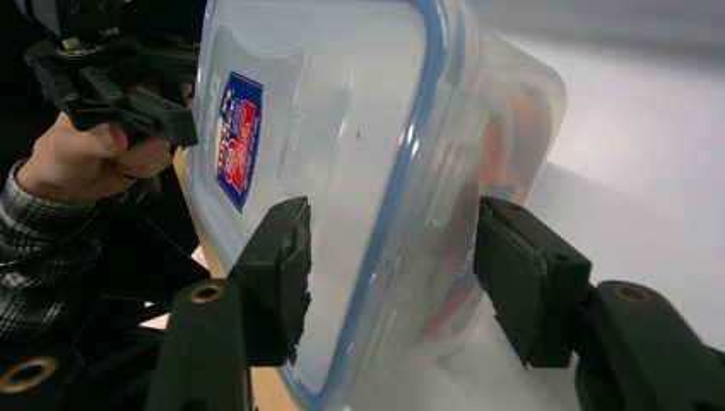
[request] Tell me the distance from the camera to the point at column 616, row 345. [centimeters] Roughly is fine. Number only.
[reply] 5
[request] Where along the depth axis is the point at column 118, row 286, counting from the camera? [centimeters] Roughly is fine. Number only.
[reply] 43
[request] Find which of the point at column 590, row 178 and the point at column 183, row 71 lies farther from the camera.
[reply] point at column 183, row 71
